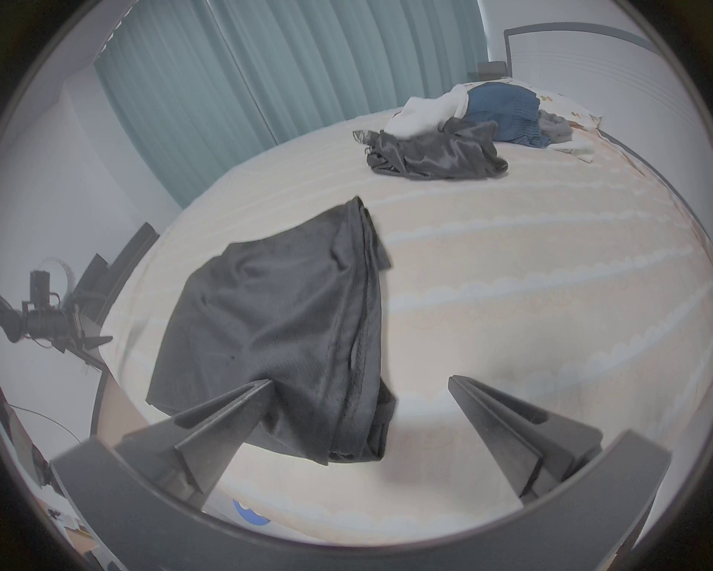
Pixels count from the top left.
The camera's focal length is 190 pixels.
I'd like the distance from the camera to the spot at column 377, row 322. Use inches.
It's roughly 5.4 in from the lens.
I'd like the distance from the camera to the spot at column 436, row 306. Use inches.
It's roughly 5.5 in from the lens.
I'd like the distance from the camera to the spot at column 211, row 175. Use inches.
It's roughly 59.2 in from the lens.
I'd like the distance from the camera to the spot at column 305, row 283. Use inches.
It's roughly 6.5 in from the lens.
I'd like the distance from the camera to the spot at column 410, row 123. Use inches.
It's roughly 10.2 in from the lens.
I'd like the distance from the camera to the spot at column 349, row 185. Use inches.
It's roughly 11.8 in from the lens.
